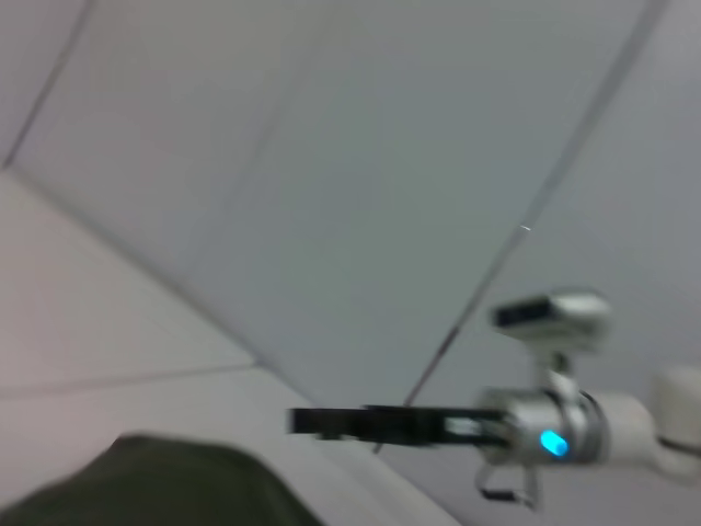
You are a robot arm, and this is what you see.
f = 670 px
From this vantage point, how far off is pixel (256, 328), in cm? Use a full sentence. The range from the camera to pixel (256, 328) is 96.7 centimeters.
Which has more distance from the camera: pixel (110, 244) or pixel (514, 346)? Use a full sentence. Of pixel (514, 346) and pixel (110, 244), the one farther from the camera is pixel (110, 244).
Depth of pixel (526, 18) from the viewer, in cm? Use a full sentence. From the look of it, pixel (526, 18) is 86.1 centimeters from the camera.
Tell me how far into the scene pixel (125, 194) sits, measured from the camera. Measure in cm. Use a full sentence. Looking through the camera, pixel (125, 194) is about 105.4 centimeters away.
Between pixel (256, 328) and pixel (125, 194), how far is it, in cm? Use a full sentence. Pixel (125, 194) and pixel (256, 328) sit about 30.9 centimeters from each other.
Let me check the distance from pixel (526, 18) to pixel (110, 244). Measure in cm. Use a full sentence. The distance separating pixel (526, 18) and pixel (110, 244) is roughly 64.9 centimeters.
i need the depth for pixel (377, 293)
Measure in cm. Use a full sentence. The distance from the camera to pixel (377, 293) is 90.8 centimeters.
